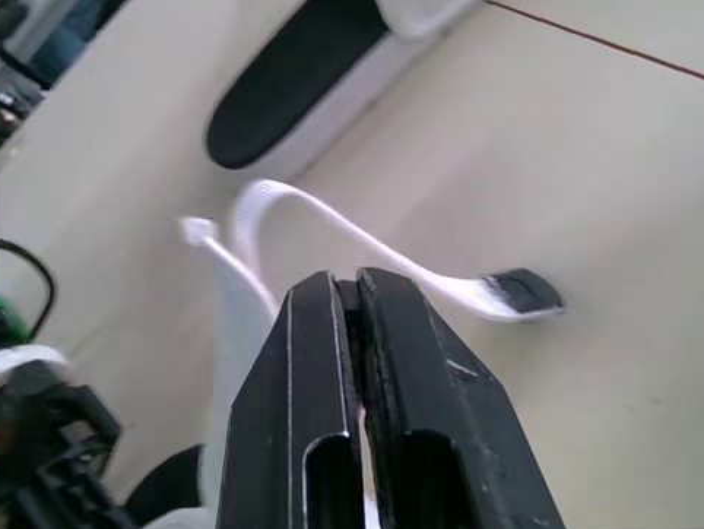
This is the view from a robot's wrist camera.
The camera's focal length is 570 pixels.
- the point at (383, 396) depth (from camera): 6.8 centimetres
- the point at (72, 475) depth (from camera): 19.7 centimetres
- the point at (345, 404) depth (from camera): 6.3 centimetres
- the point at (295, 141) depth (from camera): 30.5 centimetres
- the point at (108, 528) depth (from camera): 19.1 centimetres
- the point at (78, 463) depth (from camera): 20.1 centimetres
